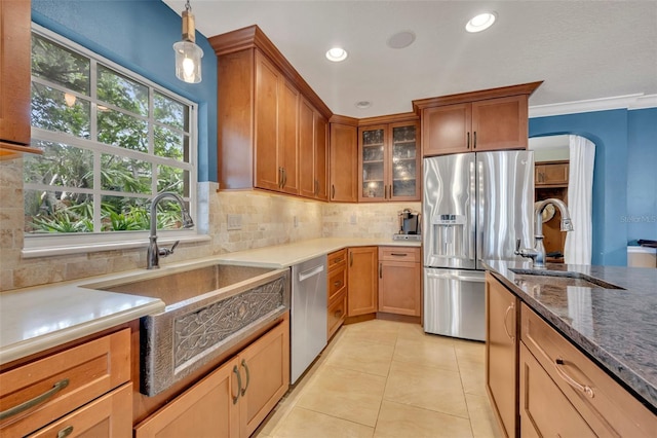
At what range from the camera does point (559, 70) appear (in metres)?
2.24

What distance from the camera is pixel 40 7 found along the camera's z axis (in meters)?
1.09

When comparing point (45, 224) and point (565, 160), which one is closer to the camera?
point (45, 224)

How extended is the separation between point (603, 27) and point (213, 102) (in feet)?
8.74

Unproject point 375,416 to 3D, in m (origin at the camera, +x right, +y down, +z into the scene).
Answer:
(0.27, 1.16, 1.57)

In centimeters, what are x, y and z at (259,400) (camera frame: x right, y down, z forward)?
(-36, 93, 138)

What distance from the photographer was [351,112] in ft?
10.5

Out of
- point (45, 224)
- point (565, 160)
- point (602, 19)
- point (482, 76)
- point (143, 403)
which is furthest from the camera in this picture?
point (565, 160)

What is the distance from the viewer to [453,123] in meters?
2.73

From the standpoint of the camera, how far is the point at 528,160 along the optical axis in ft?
7.89

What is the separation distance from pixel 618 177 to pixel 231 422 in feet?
13.8

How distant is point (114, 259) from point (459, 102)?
307cm

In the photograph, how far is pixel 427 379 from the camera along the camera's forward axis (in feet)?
6.33

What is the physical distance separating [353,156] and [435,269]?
167cm

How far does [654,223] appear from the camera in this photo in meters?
2.92

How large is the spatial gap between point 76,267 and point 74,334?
759 mm

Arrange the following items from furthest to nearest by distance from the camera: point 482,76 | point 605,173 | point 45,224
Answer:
point 605,173
point 482,76
point 45,224

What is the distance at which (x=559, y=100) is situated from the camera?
2854 millimetres

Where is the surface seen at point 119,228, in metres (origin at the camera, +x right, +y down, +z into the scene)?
(-1.14, 0.05, 1.47)

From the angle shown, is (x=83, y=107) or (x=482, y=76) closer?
(x=83, y=107)

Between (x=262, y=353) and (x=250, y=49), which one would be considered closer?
(x=262, y=353)

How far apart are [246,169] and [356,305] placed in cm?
187

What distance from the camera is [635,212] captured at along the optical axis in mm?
2951
